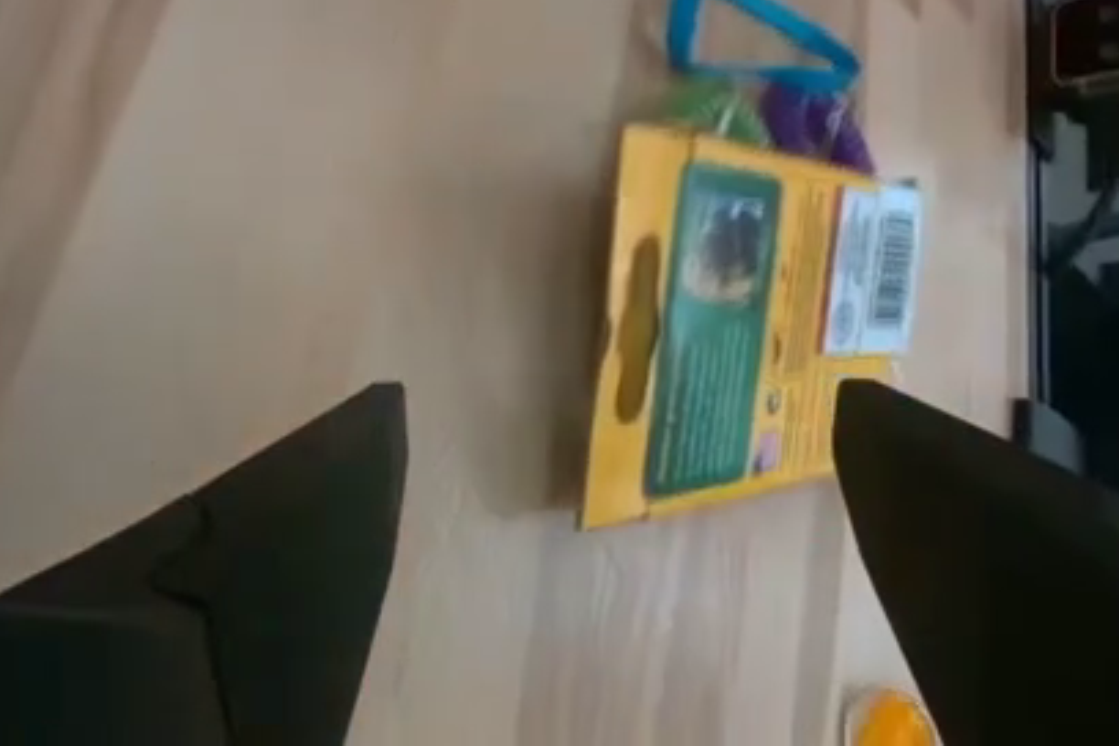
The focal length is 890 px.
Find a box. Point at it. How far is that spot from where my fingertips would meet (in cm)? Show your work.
Where the fingertips would meet: at (633, 416), depth ≈ 11.0 cm
Box: at (761, 261), depth ≈ 18.0 cm
Forward = object depth − fingertip depth = 18.0 − 11.0 = 7.0 cm
Right of the fingertips ≈ 3.2 cm
Down from the fingertips ≈ -1.9 cm
Straight-line distance = √(forward² + right² + down²) = √(7.0² + 3.2² + (-1.9)²) = 7.9 cm
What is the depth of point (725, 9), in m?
0.223
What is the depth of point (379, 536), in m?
0.093
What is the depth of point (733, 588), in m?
0.196
